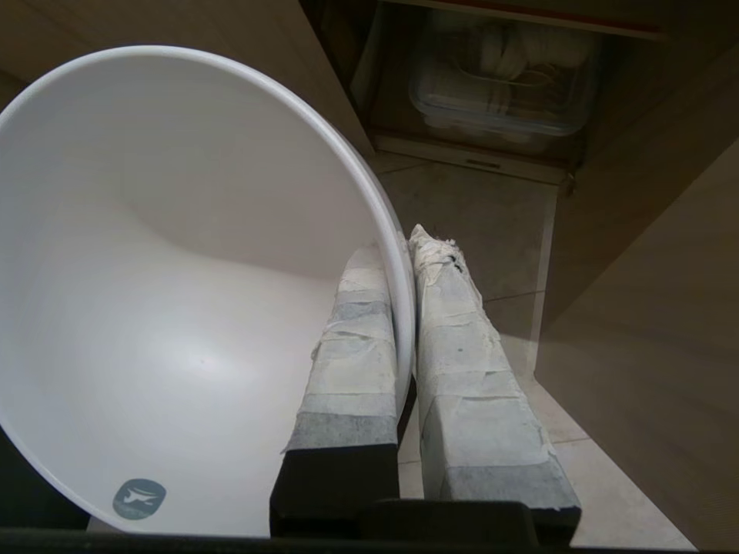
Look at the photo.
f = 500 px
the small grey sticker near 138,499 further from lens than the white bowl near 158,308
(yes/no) No
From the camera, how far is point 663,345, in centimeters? About 48.9 cm
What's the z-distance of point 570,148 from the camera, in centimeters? About 97.1 cm
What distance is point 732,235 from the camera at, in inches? About 15.5 in
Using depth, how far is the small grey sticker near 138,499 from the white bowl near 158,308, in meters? About 0.060 m
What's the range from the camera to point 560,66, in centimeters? About 84.9 cm
